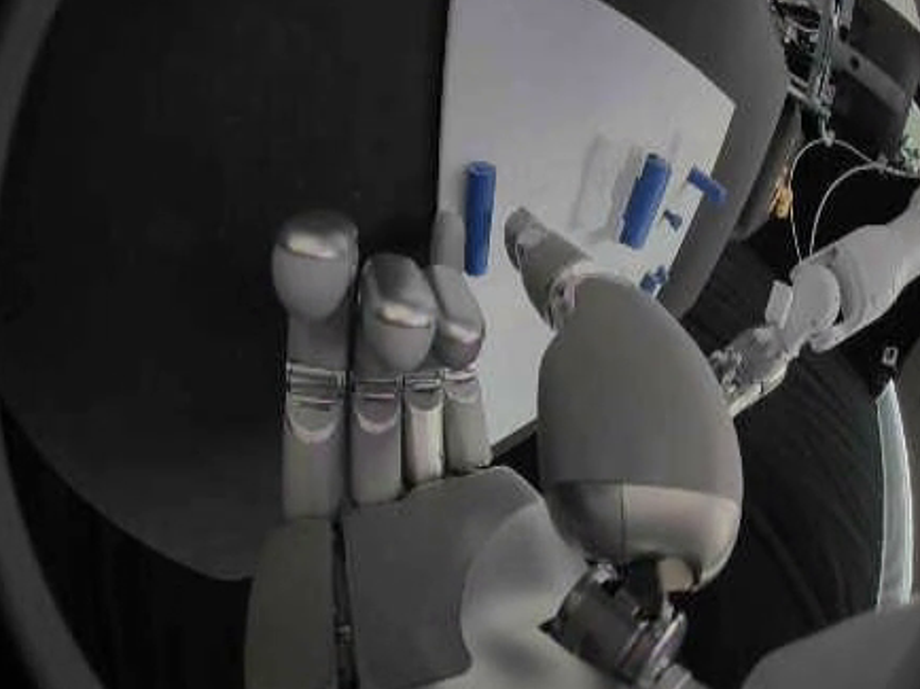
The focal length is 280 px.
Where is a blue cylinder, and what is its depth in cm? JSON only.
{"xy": [649, 189], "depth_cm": 18.2}
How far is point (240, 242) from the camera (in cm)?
10.0
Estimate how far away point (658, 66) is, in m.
0.154
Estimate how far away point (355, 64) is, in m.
0.091
